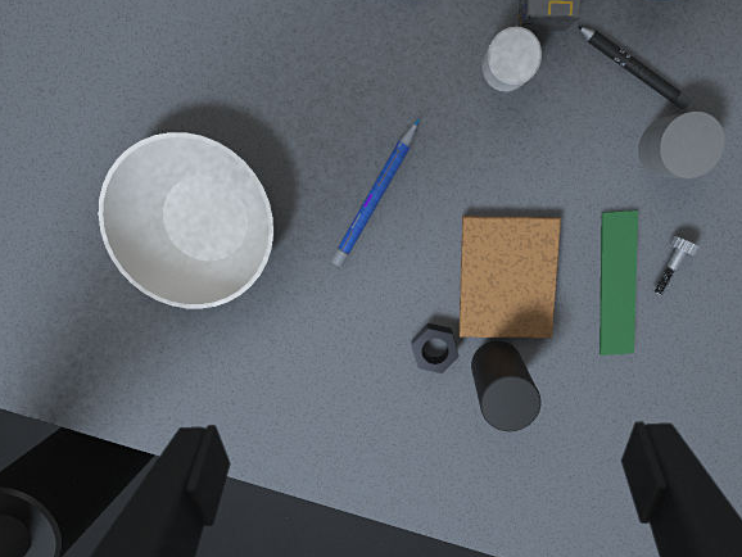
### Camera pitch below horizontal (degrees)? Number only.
78

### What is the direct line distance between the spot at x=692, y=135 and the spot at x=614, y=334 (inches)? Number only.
5.9

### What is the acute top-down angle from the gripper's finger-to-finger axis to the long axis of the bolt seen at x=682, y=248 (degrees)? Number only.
65

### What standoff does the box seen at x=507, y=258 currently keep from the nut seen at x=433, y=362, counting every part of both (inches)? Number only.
0.2

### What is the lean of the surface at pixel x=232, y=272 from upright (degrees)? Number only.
40

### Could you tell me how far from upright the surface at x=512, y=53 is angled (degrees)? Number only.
90

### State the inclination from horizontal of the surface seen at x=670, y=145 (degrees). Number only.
0

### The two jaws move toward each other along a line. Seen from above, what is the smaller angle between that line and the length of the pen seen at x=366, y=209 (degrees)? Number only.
58

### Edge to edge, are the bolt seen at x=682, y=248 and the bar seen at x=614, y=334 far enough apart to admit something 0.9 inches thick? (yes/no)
No.

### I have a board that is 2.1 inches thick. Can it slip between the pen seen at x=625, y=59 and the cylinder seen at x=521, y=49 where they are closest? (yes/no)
No.

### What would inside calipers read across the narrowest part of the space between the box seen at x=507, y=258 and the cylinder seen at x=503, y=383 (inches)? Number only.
0.2

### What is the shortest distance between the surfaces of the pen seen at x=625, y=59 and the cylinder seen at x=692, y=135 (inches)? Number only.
0.2

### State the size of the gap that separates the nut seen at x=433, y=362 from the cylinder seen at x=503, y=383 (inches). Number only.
0.5

